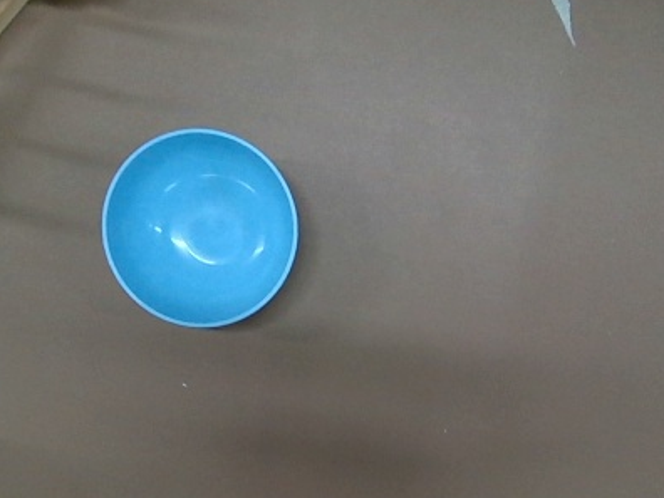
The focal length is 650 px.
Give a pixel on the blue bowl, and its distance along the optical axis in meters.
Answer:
(200,227), 0.490 meters

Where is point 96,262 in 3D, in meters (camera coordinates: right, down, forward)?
(-0.182, 0.011, 0.508)

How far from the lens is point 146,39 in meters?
0.502

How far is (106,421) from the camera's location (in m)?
0.511

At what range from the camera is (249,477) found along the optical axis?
505mm

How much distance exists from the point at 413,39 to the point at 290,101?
10.1cm

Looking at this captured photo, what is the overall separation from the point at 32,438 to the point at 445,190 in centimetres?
38.1

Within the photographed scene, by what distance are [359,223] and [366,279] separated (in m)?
0.042

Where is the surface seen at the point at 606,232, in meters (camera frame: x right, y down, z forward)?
(0.206, -0.012, 0.485)

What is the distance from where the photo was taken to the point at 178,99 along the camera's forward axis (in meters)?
0.502

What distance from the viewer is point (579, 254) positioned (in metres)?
0.486

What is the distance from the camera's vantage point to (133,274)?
1.521 feet

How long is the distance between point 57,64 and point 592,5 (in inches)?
15.70

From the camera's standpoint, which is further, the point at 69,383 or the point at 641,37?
the point at 69,383

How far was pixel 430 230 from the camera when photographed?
493mm

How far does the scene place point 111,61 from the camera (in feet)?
1.653
